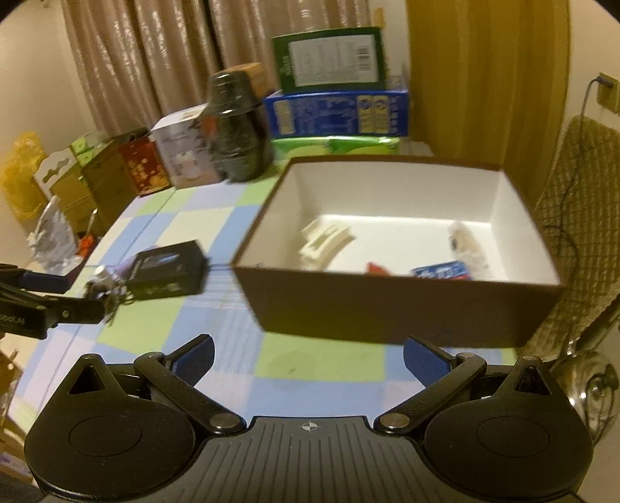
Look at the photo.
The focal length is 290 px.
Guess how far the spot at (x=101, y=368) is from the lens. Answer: approximately 2.6 inches
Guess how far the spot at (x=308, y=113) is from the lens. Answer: approximately 19.7 inches
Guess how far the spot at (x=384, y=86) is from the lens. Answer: approximately 16.9 inches
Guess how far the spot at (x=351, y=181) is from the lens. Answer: approximately 17.3 inches
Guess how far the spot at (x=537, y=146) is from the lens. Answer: approximately 24.1 inches
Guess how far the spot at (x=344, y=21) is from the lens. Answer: approximately 40.3 inches
